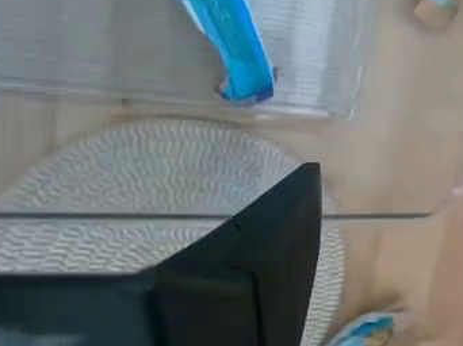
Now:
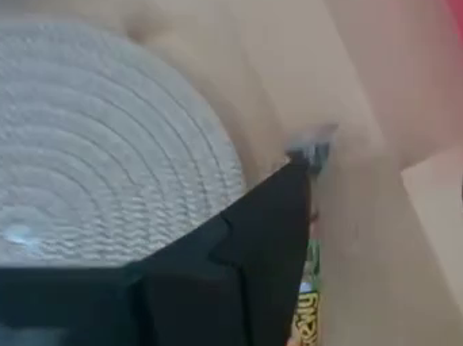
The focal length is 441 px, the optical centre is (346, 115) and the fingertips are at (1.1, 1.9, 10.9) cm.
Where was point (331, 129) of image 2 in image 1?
[400, 299]
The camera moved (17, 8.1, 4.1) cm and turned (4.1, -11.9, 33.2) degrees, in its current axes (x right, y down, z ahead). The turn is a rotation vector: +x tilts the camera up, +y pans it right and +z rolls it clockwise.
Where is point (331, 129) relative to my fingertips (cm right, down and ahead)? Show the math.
Match in image 1: (400, 299)
Lens distortion: small
Corrected for the turn = (400, 299) rotated by (-4.1, 11.9, -33.2) degrees = (609, 257)
Shift in x = 609 − 331 = 278 px
Pixels from centre = 609 − 346 = 263 px
Depth = (focal length × move right − pixels from centre × move ahead) / shift = (441 × 17 − 263 × 4.1) / 278 = (7497 − 1078.3) / 278 = 6418.7 / 278 = 23.1 cm
Right of the camera = (x − centre x) × depth / focal length = (331 − 346) × 23.1 / 441 = -0.8 cm
Down from the camera = (y − centre y) × depth / focal length = (129 − 115) × 23.1 / 441 = 0.7 cm
From the fingertips = (right, down, depth) − fingertips = (-0.8, 0.7, 23.1) − (1.1, 1.9, 10.9) = (-1.9, -1.2, 12.2) cm
If I closed now, would that point be between the fingertips? no
